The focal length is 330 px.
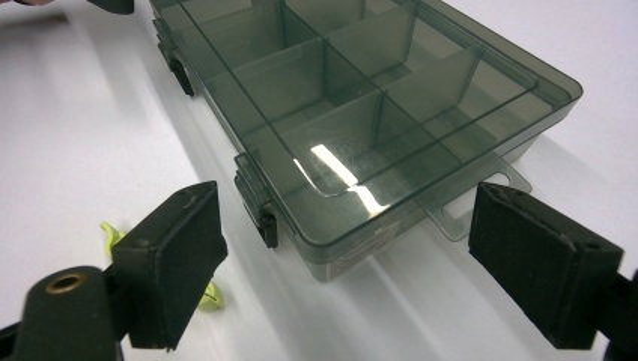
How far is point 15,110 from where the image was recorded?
20.5 centimetres

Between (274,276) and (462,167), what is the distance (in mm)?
87

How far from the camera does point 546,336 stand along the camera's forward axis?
0.068m

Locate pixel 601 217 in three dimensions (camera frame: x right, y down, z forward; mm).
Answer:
(131, 17, 151)

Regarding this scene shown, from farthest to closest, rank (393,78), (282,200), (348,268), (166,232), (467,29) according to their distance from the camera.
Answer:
(393,78)
(467,29)
(348,268)
(282,200)
(166,232)

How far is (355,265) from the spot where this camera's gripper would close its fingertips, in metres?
0.043

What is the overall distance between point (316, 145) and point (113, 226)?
10.6cm

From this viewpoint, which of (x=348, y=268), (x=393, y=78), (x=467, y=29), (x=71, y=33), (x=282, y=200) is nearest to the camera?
(x=282, y=200)

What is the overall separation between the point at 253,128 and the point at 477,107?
0.128 metres

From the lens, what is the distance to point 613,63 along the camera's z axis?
21.2 cm

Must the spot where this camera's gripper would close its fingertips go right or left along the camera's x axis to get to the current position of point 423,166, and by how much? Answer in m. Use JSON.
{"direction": "right", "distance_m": 0.028}

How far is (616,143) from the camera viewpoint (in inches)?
6.87

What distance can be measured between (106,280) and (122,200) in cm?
11.6

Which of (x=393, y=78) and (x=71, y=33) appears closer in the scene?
(x=393, y=78)

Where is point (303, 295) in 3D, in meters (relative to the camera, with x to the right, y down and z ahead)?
(-0.006, 0.048, 0.135)

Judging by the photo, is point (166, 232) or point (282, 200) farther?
point (282, 200)

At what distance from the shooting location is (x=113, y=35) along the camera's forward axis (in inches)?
9.85

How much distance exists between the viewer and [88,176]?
0.569ft

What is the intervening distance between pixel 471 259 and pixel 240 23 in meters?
0.174

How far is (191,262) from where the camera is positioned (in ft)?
0.250

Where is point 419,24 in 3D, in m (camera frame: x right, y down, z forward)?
(0.059, -0.091, 0.190)

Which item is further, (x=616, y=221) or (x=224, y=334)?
(x=616, y=221)

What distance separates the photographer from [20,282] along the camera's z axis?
14.2 centimetres

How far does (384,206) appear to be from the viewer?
0.351 ft

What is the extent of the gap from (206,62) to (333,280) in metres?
0.116

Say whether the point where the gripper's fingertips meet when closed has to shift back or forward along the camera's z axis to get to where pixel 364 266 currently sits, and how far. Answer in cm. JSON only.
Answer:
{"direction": "forward", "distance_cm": 2.9}

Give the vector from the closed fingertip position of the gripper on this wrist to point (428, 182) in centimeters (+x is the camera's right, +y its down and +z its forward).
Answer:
(2.9, -0.6, 0.0)
